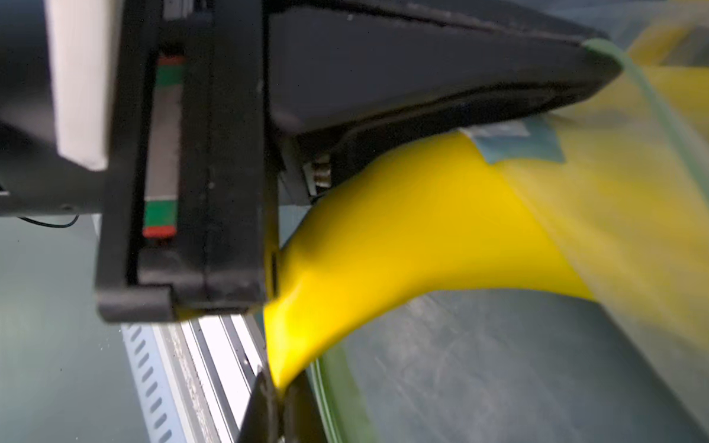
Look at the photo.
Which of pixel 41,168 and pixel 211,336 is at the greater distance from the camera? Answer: Pixel 211,336
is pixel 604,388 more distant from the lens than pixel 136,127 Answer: Yes
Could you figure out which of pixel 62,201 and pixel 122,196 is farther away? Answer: Pixel 62,201
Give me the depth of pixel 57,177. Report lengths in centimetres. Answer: 7.1 cm
